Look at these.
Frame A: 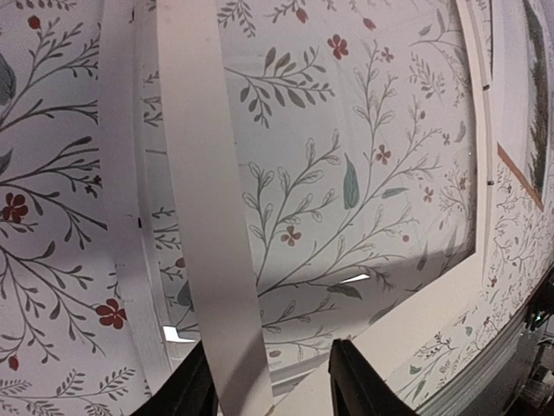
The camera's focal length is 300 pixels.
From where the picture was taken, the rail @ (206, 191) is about 81 millimetres away.
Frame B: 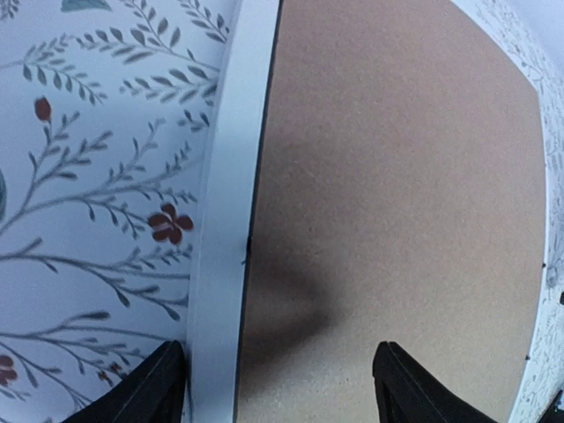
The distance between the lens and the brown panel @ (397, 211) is 135 millimetres.
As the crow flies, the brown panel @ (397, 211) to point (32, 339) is 162 millimetres.
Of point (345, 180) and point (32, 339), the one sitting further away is point (345, 180).
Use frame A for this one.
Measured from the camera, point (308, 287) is 180 millimetres away.
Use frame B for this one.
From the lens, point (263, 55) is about 111 millimetres away.
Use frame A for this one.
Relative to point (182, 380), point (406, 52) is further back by 129 millimetres.
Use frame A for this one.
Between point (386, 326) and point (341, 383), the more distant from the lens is point (386, 326).
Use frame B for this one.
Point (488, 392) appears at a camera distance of 187 millimetres.
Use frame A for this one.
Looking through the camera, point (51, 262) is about 118 millimetres away.
